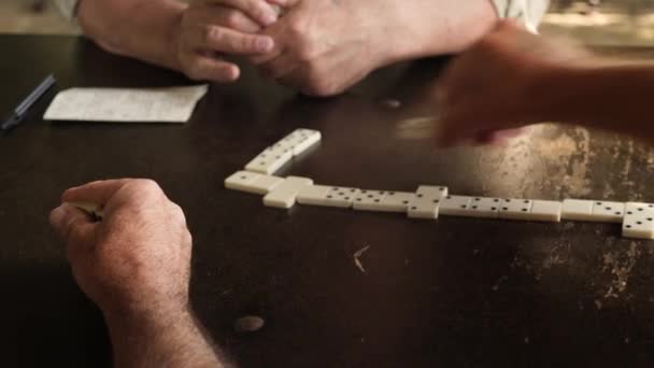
### Find the real distance, not the image one, between the white paper scorecard at (127,104) and the white domino at (327,196).
Best guess: 11.4 in.

### From point (507,279), how far is point (580,192)?
Estimated: 5.4 in.

### Need depth of the white domino at (327,196) from the camera.
Its depth is about 40.2 in.

### How much more depth does the white paper scorecard at (127,104) have than point (580,192)?
Estimated 8.1 in.

